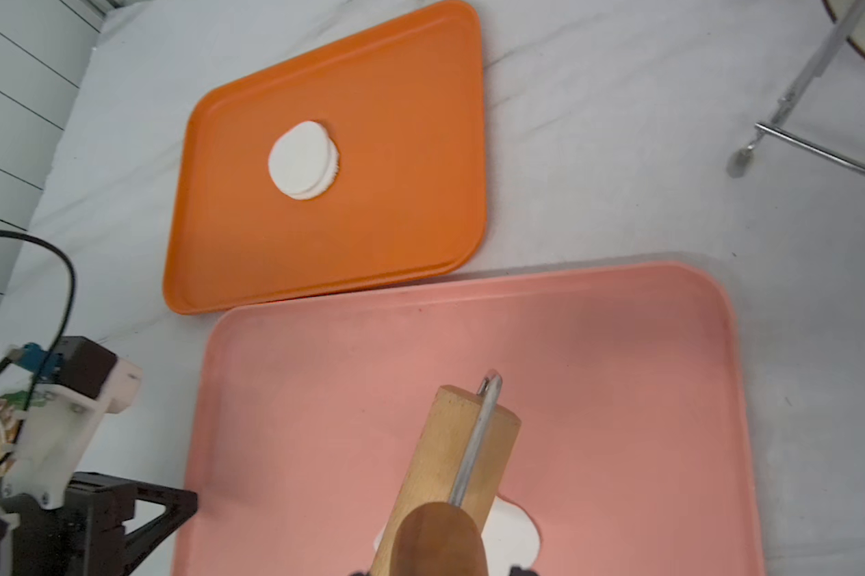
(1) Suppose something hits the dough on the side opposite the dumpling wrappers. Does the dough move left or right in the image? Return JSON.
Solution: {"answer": "left"}
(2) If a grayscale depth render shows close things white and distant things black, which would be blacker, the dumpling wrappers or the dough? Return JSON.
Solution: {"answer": "the dumpling wrappers"}
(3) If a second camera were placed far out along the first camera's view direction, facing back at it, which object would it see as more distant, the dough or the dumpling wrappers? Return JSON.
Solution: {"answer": "the dough"}
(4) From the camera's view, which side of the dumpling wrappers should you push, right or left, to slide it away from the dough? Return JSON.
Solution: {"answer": "right"}
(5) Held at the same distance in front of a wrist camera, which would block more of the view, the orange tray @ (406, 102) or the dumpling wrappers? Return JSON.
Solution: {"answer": "the orange tray"}
